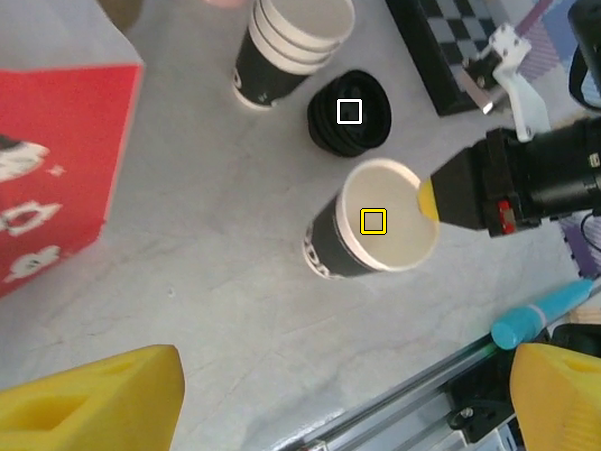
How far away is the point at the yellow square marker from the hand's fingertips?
27.4 centimetres

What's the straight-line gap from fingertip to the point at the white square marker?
42.9 centimetres

